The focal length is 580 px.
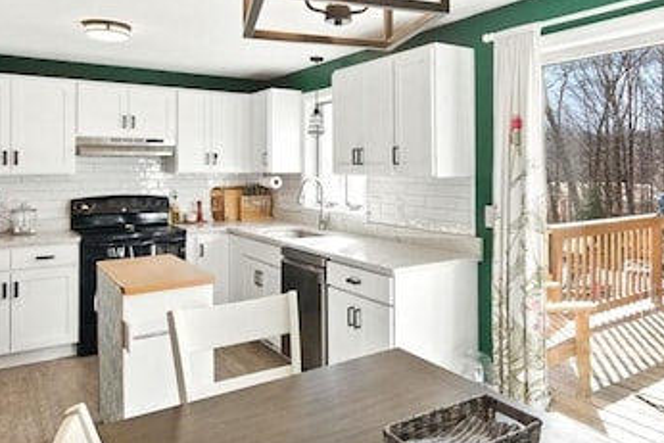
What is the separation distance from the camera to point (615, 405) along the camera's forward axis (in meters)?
2.85

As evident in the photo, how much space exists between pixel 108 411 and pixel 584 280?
2538 mm

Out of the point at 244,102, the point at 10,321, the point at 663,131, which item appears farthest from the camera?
the point at 244,102

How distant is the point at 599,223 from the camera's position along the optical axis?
2.79 m

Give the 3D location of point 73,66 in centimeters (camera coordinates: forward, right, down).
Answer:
(522, -219, -136)

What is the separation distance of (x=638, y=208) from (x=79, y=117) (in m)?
4.29

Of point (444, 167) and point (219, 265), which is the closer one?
point (444, 167)

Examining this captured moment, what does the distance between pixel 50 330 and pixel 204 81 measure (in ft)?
8.38

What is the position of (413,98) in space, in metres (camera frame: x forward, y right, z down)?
(3.34, 0.49, -0.73)

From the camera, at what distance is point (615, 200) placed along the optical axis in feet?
8.84

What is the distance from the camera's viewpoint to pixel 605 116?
2.71 metres

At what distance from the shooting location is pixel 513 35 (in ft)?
9.45

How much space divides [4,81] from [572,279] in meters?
4.35

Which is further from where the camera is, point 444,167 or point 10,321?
point 10,321

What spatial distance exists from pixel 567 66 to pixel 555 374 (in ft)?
5.46

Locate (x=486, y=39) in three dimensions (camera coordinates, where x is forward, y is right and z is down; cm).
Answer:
(305, 87, -102)

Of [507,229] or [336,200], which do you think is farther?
[336,200]

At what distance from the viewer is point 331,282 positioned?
362 centimetres

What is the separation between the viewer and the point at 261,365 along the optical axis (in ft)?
14.8

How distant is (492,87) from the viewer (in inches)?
125

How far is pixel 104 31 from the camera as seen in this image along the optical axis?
12.3 ft

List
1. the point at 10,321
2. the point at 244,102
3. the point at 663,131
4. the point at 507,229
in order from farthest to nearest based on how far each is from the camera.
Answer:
the point at 244,102
the point at 10,321
the point at 507,229
the point at 663,131

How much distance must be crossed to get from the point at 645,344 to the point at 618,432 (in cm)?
48
